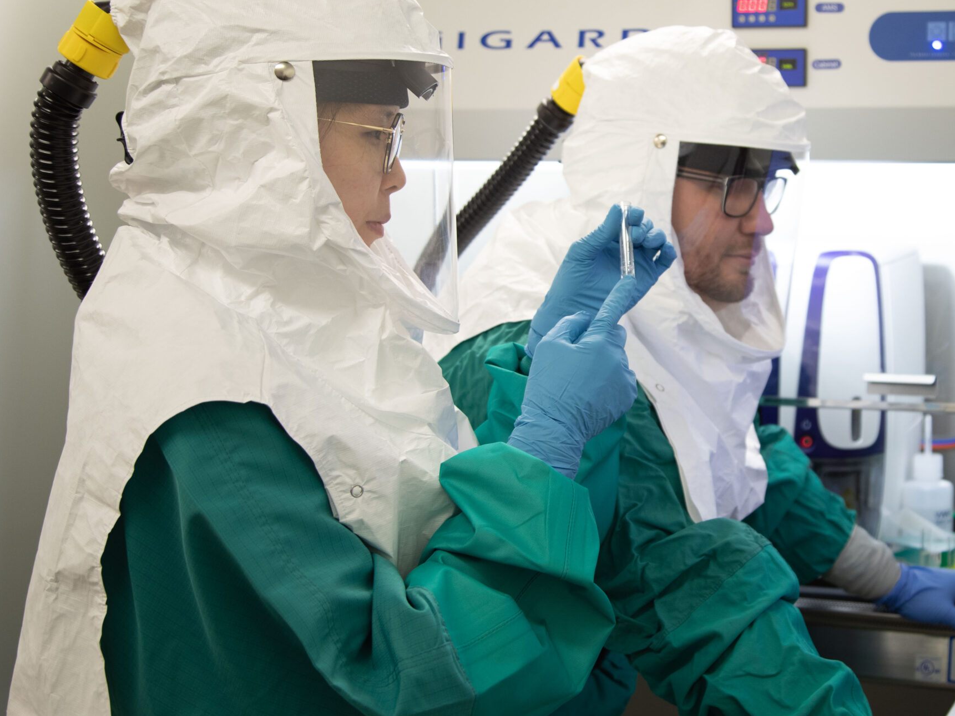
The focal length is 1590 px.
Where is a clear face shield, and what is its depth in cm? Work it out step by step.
Pixel: (395, 162)
Edges: (361, 60), (443, 313)
Size in pixels = sqrt((443 - 361)**2 + (313 - 60)**2) = 266 px
Real size ~ 23.5 cm
Distance from the camera = focal length * real size / size in pixels = 1590 * 23.5 / 266 = 140.5 cm
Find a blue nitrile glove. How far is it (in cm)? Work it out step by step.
Pixel: (577, 383)
Edges: (541, 459), (629, 277)
Size in pixels = sqrt((629 - 541)**2 + (459 - 277)**2) = 202 px
Real size ~ 17.7 cm
Distance from the camera = focal length * real size / size in pixels = 1590 * 17.7 / 202 = 139.3 cm
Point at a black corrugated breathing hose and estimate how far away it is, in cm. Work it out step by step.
Pixel: (65, 171)
Edges: (57, 63), (80, 296)
Size in pixels = sqrt((80 - 57)**2 + (296 - 63)**2) = 234 px
Real size ~ 22.7 cm
Distance from the camera = focal length * real size / size in pixels = 1590 * 22.7 / 234 = 154.2 cm
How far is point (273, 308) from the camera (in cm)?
128.1
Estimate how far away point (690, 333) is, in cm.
170.4
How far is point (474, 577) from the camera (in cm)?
126.0
